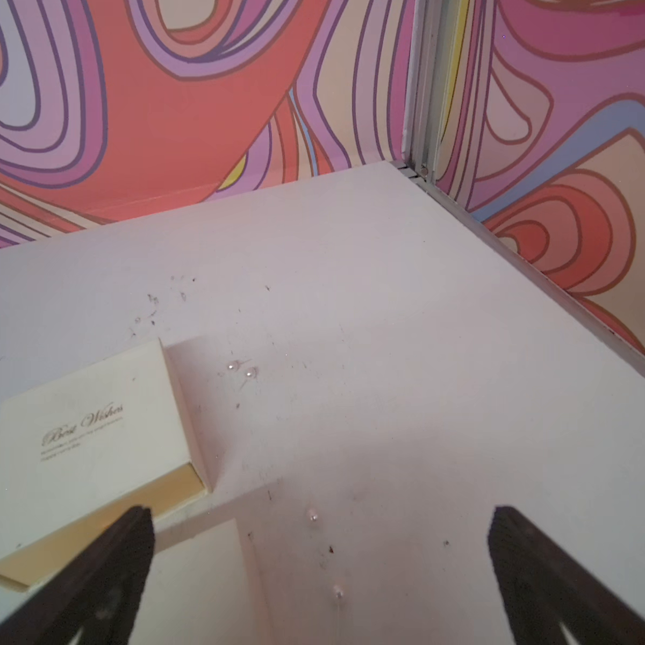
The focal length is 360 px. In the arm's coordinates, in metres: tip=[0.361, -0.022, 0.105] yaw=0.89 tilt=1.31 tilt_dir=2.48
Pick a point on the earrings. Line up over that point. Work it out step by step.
Earrings: at (231, 367)
Spot straight below the gripper: (335, 616)
Error right in the image ≈ -0.071 m
Error up in the image ≈ 0.133 m
Image right, in the arm's axes = (cos(yaw), sin(yaw)) = (cos(0.89), sin(0.89)) = (0.629, 0.777)
Image up, in the arm's axes = (-sin(yaw), cos(yaw)) = (-0.777, 0.629)
Move = error right × image right + error up × image up = -0.071 × (0.629, 0.777) + 0.133 × (-0.777, 0.629) = (-0.148, 0.028) m
New position = tip + move = (0.361, -0.022) + (-0.148, 0.028) = (0.213, 0.006) m
Length of the move = √((-0.148)² + 0.028²) = 0.151 m
Lined up before moving (within 0.02 m)? 0.151 ≥ 0.02, so no
